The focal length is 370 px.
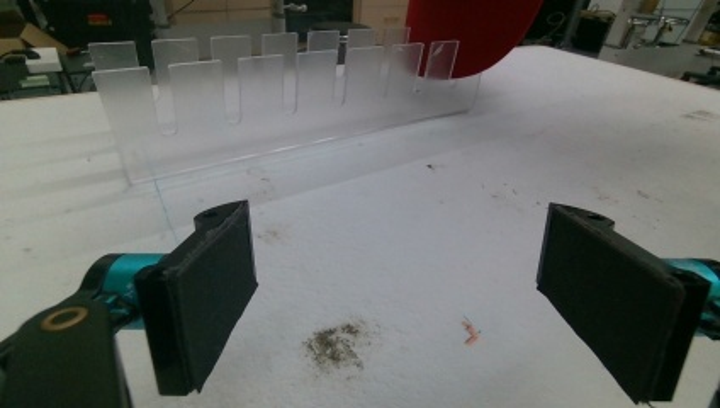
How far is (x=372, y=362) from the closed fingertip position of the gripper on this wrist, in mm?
61

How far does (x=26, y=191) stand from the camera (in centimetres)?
21.7

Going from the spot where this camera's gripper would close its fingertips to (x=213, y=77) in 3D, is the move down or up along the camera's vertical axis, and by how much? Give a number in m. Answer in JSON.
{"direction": "up", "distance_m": 0.083}

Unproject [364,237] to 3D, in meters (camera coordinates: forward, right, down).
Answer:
(0.201, 0.002, 0.018)

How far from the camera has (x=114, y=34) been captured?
2.092 meters

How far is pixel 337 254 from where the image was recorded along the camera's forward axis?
18.9cm

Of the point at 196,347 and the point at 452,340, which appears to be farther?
the point at 452,340

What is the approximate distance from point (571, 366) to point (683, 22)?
387.2 cm

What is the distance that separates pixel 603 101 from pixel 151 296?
49.3 centimetres

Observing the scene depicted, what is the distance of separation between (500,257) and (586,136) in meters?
0.209

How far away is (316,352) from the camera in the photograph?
0.471 feet

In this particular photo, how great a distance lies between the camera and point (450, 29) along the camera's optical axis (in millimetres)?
313

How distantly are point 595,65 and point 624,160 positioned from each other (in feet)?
1.151

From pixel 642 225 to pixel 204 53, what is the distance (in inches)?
12.30

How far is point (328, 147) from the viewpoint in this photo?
0.932 ft

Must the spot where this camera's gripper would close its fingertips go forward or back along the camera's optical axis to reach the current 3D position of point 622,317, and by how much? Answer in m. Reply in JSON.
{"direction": "back", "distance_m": 0.043}

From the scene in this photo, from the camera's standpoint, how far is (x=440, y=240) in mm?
202

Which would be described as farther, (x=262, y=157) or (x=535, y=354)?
(x=262, y=157)

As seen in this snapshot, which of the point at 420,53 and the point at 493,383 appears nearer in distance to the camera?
the point at 493,383

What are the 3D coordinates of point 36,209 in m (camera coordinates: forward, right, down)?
(0.203, -0.180, 0.003)

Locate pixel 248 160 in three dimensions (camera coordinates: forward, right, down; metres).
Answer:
(0.259, -0.078, -0.031)

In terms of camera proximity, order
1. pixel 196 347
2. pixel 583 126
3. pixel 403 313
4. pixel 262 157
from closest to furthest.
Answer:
1. pixel 196 347
2. pixel 403 313
3. pixel 262 157
4. pixel 583 126

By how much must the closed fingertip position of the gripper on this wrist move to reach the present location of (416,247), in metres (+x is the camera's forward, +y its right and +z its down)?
(0.083, 0.021, 0.016)

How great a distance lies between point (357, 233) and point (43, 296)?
0.144 m

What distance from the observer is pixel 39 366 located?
1.94 inches

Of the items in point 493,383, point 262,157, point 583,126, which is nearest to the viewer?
point 493,383

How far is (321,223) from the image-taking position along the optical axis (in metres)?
0.209
